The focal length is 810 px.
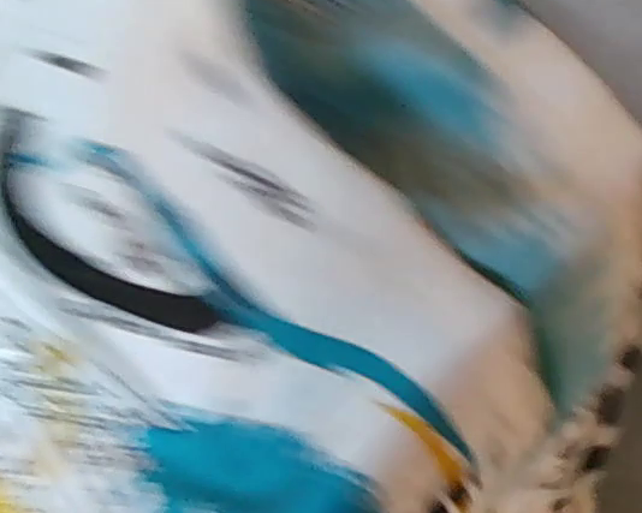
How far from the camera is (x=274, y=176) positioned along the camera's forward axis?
0.442ft

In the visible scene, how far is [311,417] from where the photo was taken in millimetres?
142

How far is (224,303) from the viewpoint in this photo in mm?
144

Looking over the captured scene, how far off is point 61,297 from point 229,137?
0.052 metres

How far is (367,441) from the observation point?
0.137 meters

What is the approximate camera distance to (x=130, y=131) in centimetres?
14.7

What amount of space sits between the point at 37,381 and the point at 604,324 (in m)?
0.119

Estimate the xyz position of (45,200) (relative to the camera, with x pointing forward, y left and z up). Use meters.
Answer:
(0.157, 0.057, 0.012)

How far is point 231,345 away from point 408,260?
38 millimetres

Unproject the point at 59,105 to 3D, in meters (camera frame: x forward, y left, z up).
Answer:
(0.153, 0.053, 0.030)

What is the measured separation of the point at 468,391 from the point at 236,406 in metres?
0.046

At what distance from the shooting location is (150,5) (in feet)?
0.465

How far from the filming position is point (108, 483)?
0.167 metres

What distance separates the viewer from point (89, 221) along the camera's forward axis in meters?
0.153

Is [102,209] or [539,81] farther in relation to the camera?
[102,209]

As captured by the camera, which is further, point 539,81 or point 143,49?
point 143,49

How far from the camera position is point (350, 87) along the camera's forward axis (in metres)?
0.128

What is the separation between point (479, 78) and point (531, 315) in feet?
0.120

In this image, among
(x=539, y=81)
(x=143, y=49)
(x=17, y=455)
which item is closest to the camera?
(x=539, y=81)

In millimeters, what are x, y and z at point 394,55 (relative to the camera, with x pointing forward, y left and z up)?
(124, -11, 32)

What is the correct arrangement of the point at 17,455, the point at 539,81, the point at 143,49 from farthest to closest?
the point at 17,455, the point at 143,49, the point at 539,81

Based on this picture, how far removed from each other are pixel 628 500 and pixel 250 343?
0.230 ft

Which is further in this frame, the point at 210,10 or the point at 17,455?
the point at 17,455
